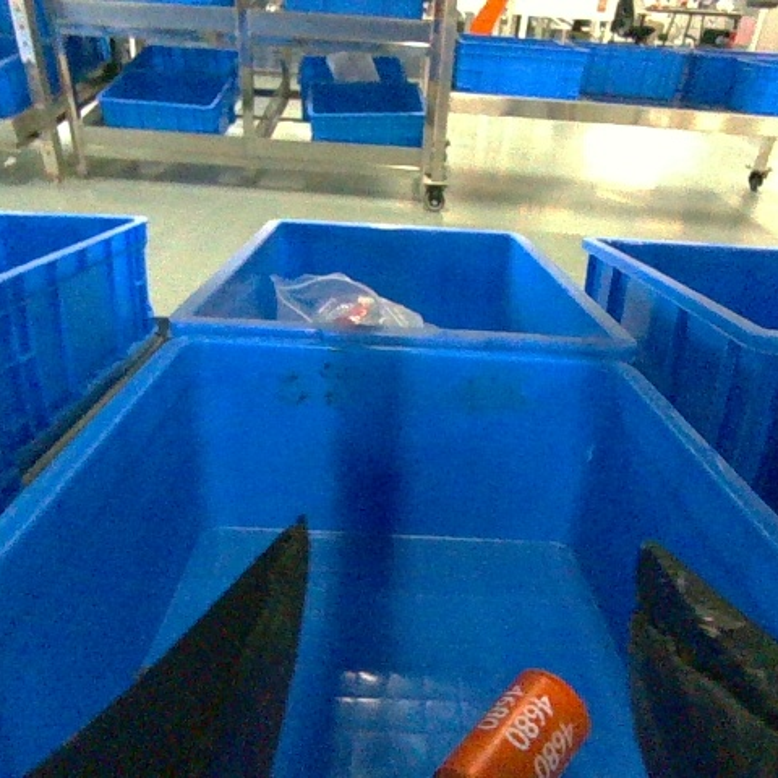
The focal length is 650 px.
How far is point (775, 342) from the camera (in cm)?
48.6
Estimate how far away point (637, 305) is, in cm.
74.2
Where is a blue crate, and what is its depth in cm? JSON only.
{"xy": [482, 287], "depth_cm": 91.5}
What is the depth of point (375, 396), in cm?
46.8
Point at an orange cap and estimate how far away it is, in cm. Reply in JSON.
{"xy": [532, 730], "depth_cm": 31.1}
